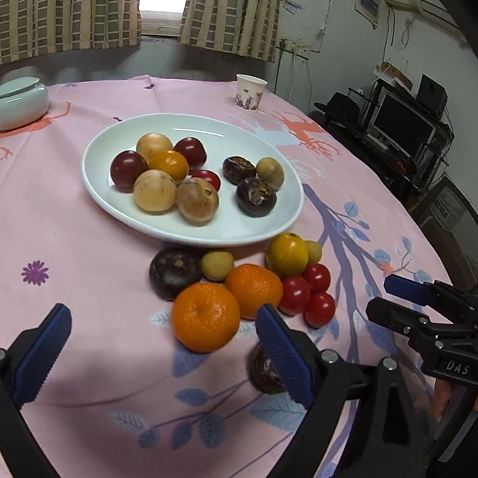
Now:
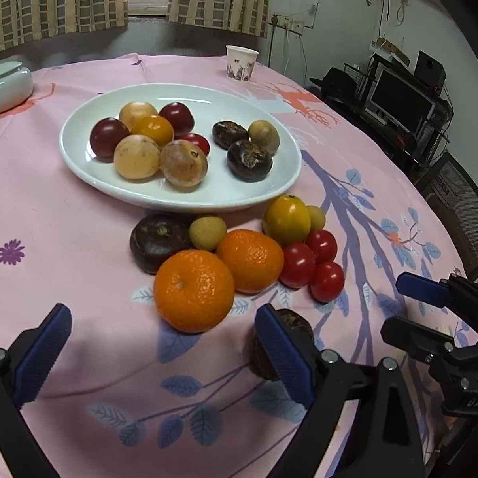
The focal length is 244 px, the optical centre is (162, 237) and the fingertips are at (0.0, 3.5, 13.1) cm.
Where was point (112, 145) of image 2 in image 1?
[132, 177]
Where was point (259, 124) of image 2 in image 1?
[266, 162]
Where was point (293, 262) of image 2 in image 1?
[291, 293]
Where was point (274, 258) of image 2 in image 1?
[275, 291]
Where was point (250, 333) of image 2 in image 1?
[252, 354]
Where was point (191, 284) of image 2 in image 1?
[205, 312]
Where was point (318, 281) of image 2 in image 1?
[312, 309]
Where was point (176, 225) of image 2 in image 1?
[191, 259]
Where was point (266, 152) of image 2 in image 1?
[271, 189]
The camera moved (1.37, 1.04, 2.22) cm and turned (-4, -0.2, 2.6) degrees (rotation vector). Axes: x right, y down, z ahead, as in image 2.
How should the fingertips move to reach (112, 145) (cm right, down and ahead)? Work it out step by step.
Same point in image 1: (132, 177)
Lens distortion: too large to triangulate
Depth by eye ≈ 20.9 cm
Right of the camera ≈ -4.5 cm
Down from the camera ≈ -8.4 cm
From the fingertips = (right, down, depth) − fingertips = (-4.5, -8.4, 20.9) − (0.0, 3.5, 13.1) = (-4.5, -11.9, 7.8) cm
Between the fingers? no
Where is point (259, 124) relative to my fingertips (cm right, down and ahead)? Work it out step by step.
Same point in image 1: (266, 162)
Lens distortion: too large to triangulate
Depth by eye ≈ 22.5 cm
Right of the camera ≈ 10.3 cm
Down from the camera ≈ -12.1 cm
From the fingertips = (right, down, depth) − fingertips = (10.3, -12.1, 22.5) − (0.0, 3.5, 13.1) = (10.3, -15.6, 9.4) cm
Between the fingers? no
